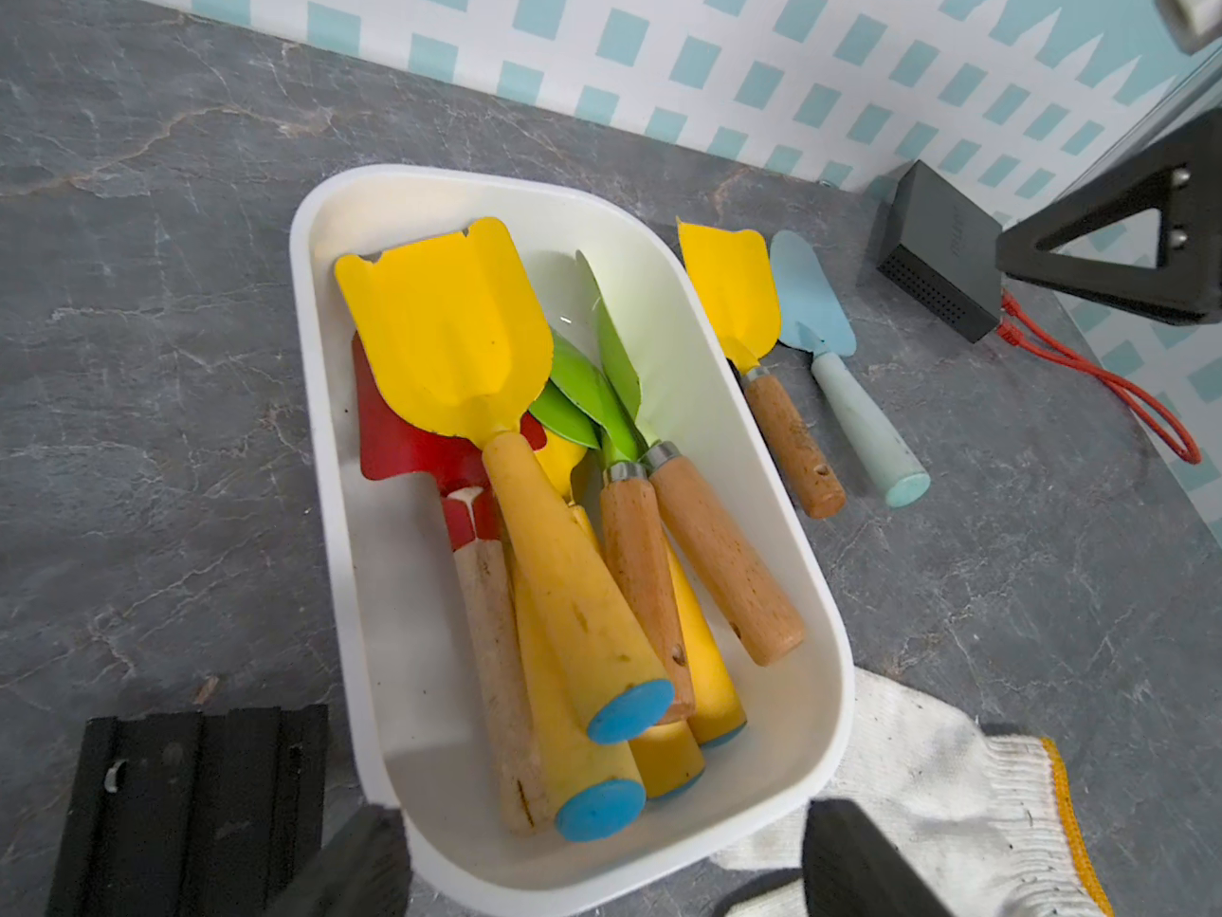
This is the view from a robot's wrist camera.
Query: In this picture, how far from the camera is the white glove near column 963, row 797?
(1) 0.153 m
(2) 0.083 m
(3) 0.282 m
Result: 3
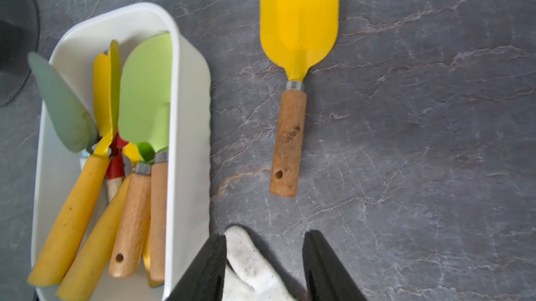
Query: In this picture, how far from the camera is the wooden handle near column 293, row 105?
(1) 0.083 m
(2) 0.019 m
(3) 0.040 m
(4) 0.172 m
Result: 4
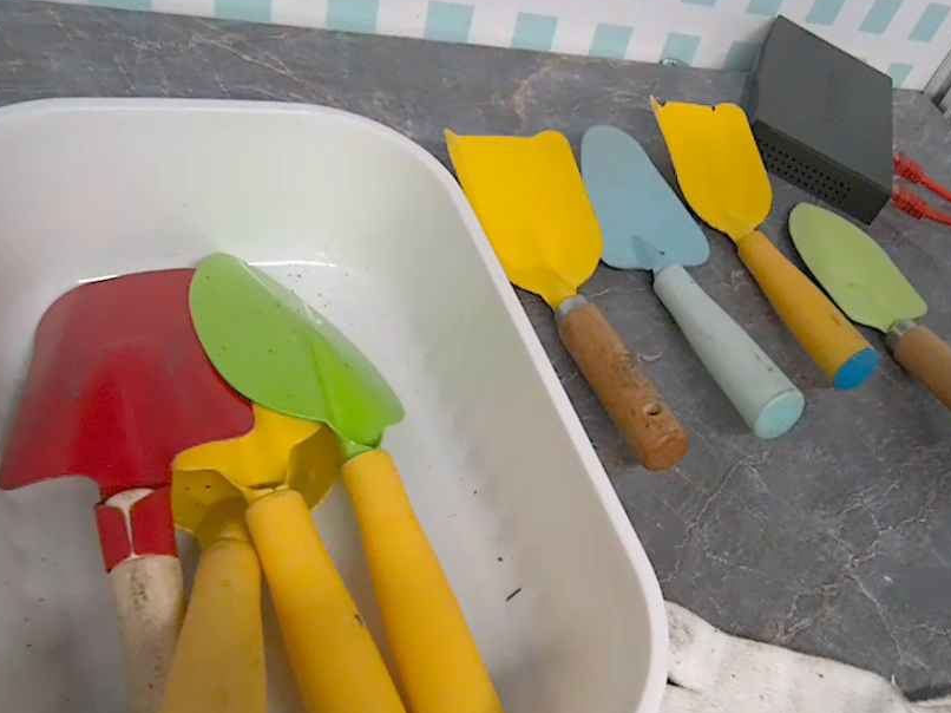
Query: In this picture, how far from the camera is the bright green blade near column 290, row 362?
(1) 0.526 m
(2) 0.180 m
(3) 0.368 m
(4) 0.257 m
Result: 4
